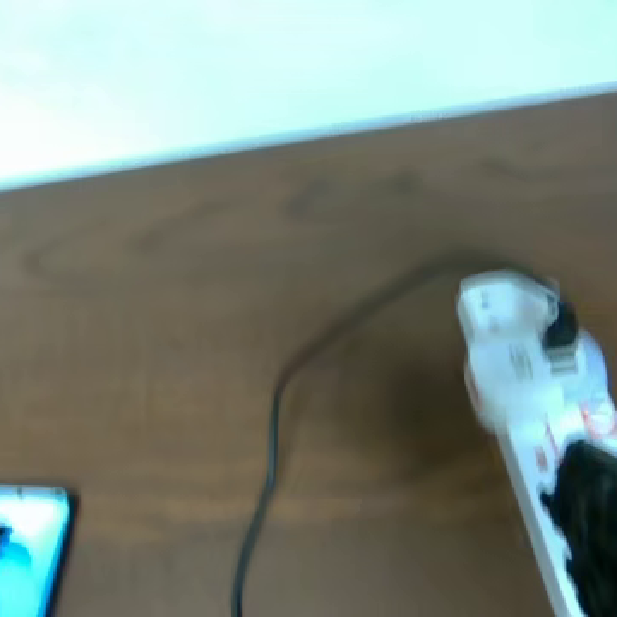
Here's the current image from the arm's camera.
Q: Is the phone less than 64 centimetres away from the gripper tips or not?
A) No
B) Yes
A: B) Yes
